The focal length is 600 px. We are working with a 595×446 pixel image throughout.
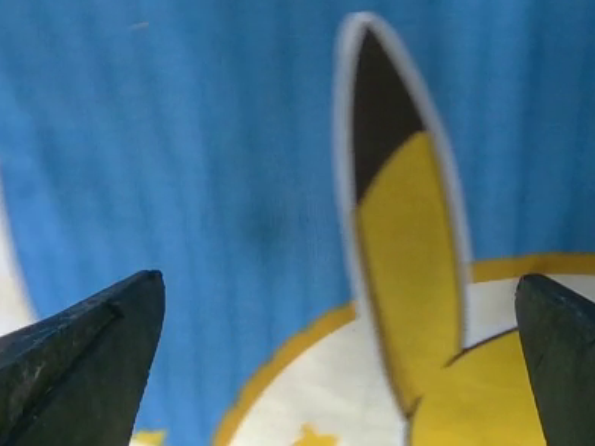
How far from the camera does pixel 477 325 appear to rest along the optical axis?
0.156 metres

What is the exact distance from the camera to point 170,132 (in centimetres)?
16.3

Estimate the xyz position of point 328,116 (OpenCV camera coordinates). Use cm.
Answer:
(0.8, -2.7, 15.1)

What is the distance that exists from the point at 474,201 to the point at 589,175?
28 millimetres

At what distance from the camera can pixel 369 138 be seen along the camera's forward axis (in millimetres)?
151

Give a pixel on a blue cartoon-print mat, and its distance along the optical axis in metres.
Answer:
[507,67], 0.135 metres

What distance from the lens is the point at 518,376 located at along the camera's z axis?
6.06 inches

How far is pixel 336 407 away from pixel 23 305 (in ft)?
0.396

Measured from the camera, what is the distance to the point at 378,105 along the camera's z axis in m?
0.147

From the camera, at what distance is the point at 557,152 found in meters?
0.138

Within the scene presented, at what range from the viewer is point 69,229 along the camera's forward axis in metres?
0.186

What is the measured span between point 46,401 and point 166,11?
0.320ft

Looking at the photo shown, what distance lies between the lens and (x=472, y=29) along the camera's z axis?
0.134 metres

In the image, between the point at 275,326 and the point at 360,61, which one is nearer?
the point at 360,61

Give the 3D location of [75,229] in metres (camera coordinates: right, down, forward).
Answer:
(-0.066, 0.002, 0.185)

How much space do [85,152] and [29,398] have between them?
0.095 meters

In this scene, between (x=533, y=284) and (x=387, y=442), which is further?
(x=387, y=442)

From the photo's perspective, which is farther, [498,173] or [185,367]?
[185,367]
